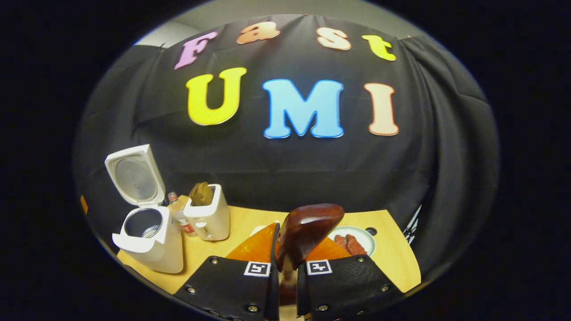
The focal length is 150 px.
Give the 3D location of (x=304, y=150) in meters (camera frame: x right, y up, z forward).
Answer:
(0.082, 0.066, 0.630)

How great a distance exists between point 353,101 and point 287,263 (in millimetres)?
686

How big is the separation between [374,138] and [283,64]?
0.57 meters

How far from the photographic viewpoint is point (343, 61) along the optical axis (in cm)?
48.8

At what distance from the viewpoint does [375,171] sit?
0.63 metres

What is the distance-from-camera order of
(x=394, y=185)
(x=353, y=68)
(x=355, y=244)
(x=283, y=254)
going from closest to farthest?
1. (x=283, y=254)
2. (x=355, y=244)
3. (x=353, y=68)
4. (x=394, y=185)

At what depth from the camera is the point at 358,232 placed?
1.406 ft

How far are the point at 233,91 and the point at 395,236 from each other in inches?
38.88

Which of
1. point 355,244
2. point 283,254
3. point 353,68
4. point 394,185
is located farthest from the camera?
point 394,185

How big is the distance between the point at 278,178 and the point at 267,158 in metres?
0.12

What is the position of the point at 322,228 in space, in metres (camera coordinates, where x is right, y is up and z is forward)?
(0.018, -0.036, 0.063)

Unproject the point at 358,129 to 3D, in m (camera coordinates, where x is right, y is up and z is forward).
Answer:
(0.328, 0.174, 0.584)

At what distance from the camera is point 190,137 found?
627 mm

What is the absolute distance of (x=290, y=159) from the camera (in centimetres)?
64.5

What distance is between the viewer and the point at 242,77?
53.5 centimetres

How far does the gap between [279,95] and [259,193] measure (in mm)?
534

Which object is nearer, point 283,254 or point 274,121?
point 283,254

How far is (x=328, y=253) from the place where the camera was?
80 mm

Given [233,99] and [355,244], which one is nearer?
[355,244]

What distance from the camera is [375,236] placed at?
40.7 cm

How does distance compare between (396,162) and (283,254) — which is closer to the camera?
(283,254)

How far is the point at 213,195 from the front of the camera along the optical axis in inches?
18.92

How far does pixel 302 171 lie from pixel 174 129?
0.75 meters
